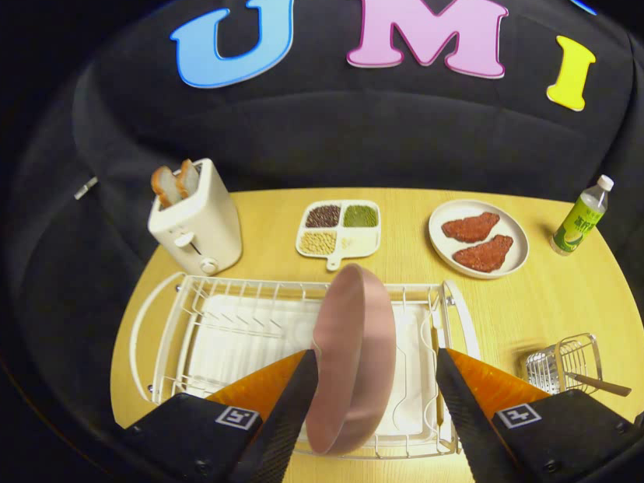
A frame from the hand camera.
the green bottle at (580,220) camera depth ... 284 millimetres
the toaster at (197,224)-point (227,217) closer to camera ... the toaster at (197,224)
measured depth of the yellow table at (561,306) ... 283 millimetres
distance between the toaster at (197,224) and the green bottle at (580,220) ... 658 millimetres
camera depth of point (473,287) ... 354 millimetres
